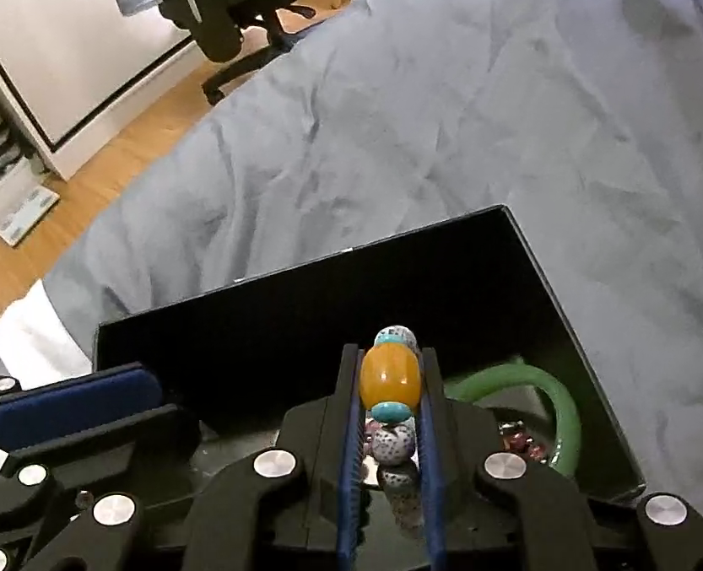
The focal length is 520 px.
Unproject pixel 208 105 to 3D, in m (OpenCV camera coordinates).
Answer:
(-0.503, -0.612, 1.691)

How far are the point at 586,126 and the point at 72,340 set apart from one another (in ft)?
0.973

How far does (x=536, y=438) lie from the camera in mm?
198

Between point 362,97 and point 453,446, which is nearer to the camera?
point 453,446

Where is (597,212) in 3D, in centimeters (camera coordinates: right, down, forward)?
(12.4, -3.6, 24.1)

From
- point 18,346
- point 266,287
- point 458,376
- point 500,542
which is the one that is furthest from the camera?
point 18,346

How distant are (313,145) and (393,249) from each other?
12.1 centimetres

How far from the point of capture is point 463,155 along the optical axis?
0.905 ft

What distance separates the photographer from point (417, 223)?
26.6 centimetres

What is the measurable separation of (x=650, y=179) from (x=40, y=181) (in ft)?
6.988

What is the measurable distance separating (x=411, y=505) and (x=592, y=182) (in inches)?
7.99

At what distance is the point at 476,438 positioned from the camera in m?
0.091

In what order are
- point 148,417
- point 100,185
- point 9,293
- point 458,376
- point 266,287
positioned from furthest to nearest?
point 100,185 → point 9,293 → point 458,376 → point 266,287 → point 148,417

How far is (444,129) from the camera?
0.283 metres

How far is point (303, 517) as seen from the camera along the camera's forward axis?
2.99 inches

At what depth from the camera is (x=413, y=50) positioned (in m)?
0.303

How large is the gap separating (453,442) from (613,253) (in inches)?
7.12

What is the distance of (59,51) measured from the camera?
1.565 m

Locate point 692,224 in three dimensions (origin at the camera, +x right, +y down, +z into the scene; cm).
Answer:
(16.6, -2.7, 21.5)

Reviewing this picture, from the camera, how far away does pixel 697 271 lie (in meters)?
0.205

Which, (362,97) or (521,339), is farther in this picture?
(362,97)

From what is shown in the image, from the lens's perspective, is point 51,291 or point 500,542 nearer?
point 500,542

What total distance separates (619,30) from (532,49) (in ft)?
0.215
